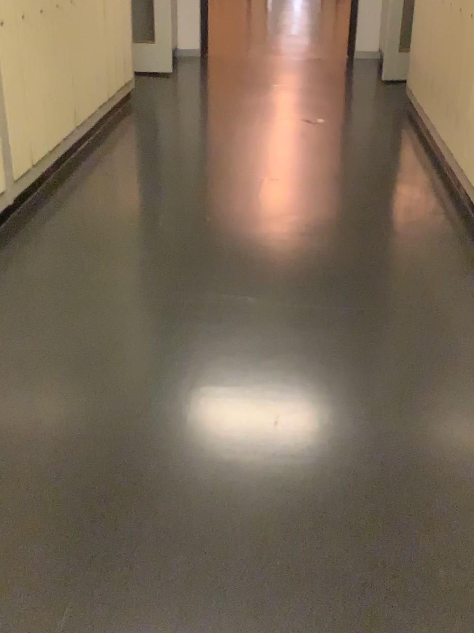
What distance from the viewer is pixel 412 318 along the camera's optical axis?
306cm

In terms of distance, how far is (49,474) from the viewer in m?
2.20

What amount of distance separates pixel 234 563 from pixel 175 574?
0.47 feet

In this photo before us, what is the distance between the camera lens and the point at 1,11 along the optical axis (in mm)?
3668

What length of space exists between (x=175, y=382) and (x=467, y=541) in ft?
3.46

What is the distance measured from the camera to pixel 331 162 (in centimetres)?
491

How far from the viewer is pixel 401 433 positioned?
240 cm

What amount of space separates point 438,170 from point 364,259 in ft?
5.30

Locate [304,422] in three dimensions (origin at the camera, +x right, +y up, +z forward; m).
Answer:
(0.21, -0.32, 2.45)

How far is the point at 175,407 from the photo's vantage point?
2.52 metres

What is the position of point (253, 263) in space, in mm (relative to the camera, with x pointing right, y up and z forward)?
(71, 239, 3529)

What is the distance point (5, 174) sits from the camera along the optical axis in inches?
153

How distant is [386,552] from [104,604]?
68 centimetres

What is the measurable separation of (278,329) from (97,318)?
699 millimetres

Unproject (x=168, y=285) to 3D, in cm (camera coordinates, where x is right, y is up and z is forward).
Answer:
(-29, 13, 332)

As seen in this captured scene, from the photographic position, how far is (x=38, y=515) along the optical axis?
6.75 ft

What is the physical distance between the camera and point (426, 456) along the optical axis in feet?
7.57
